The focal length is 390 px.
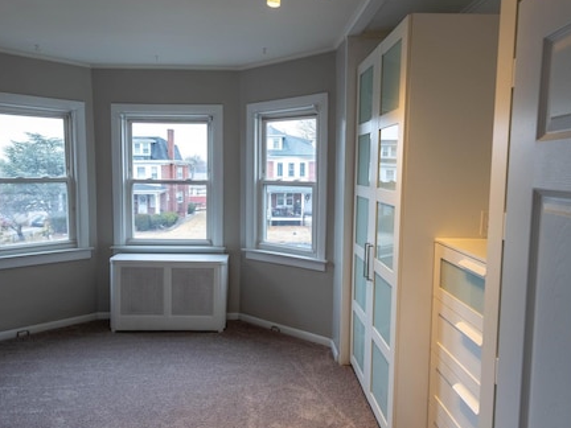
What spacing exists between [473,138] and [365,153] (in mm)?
816

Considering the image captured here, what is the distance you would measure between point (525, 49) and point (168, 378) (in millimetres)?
2861

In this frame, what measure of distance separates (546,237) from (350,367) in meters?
2.56

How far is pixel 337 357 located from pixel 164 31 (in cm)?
281

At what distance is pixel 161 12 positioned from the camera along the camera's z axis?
249cm

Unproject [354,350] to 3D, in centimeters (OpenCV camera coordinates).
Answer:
(51, 101, 300)

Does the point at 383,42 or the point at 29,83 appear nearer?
the point at 383,42

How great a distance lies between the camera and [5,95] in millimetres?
3214

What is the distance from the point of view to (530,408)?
0.83 m

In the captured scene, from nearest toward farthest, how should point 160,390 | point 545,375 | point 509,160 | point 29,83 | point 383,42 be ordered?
point 545,375, point 509,160, point 383,42, point 160,390, point 29,83

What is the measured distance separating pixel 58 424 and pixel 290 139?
8.87 feet

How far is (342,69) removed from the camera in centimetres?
302

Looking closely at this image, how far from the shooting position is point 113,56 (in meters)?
3.41

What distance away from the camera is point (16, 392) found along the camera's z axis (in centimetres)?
262

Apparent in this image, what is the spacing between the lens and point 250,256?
3.84 metres

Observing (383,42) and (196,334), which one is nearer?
(383,42)

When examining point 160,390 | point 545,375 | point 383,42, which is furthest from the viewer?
point 160,390

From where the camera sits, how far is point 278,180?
3.68 meters

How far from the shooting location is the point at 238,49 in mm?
3222

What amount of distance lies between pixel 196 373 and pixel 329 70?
8.54ft

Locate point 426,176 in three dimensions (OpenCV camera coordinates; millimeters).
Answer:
(685, -187, 1955)

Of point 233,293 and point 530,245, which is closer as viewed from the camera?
point 530,245

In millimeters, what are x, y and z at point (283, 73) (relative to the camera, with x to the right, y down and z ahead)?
(-23, -1263, 3491)
